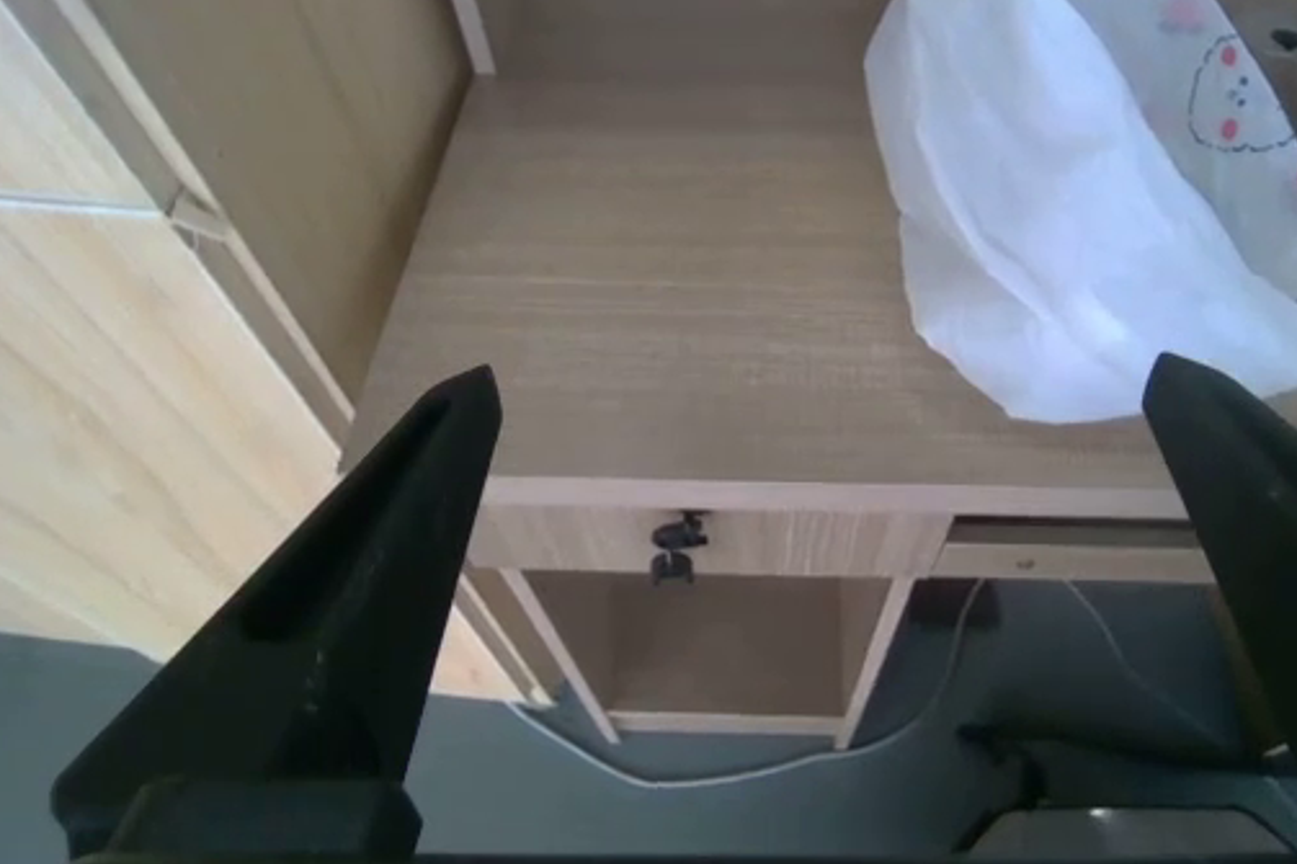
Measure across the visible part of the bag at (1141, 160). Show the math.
True span ≈ 22.4 cm
Endpoints: (898, 208), (1291, 132)
Span in pixels = sqrt((1291 - 898)^2 + (208 - 132)^2) = 400 px
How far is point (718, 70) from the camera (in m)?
0.603
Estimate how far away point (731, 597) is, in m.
1.006
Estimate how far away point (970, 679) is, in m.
1.079
